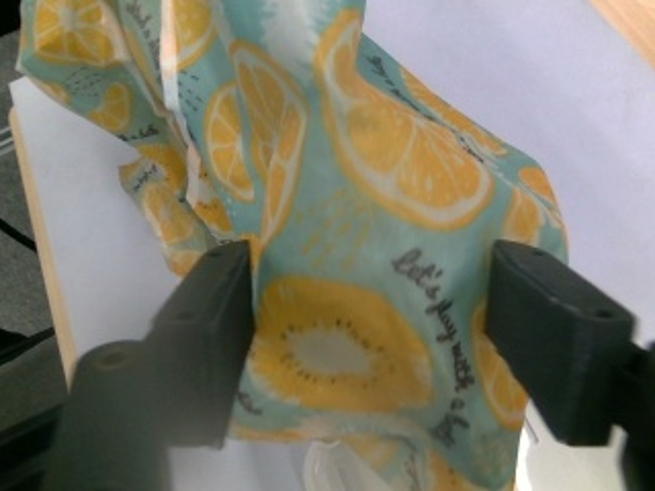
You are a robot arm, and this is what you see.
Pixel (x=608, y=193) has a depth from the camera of 32.4 cm.
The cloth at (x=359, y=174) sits 9.1 cm from the camera.
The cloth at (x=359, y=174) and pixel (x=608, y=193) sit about 30.9 cm from each other.
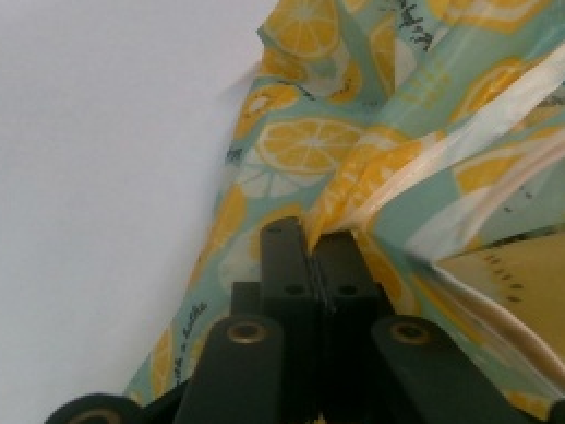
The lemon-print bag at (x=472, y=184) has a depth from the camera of 9.3 cm.
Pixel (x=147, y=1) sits 29.9 cm from the camera.
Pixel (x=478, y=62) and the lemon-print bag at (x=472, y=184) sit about 3.5 cm from each other.
